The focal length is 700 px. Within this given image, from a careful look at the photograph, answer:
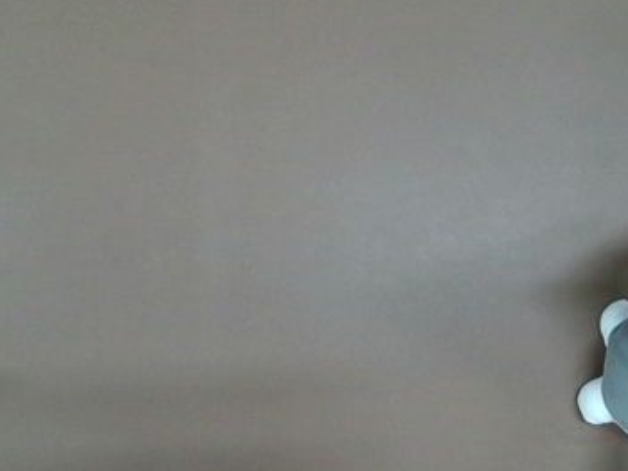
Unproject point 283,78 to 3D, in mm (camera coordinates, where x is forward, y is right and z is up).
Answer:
(634, -26, 137)

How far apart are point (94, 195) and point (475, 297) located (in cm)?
35.1

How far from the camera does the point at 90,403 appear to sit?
622 mm

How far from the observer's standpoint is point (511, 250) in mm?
613

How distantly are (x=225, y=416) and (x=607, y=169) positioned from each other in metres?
0.405

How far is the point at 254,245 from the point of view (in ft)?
2.049

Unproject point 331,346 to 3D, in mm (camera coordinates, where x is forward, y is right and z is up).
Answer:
(616, 16, -99)

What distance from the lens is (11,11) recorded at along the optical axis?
65.0cm

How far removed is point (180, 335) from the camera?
0.622 metres

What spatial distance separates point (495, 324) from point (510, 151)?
15.4 cm

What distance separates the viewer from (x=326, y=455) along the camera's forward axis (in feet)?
1.998

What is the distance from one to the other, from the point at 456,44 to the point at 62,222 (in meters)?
0.383

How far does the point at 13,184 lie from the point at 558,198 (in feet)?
1.591

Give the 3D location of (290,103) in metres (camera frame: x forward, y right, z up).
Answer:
(0.632, -0.020, 0.115)

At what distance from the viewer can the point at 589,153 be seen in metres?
0.616

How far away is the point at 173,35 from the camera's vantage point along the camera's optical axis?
0.641 m

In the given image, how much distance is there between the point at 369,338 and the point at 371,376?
3.4 cm

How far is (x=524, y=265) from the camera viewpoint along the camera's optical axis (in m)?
0.612
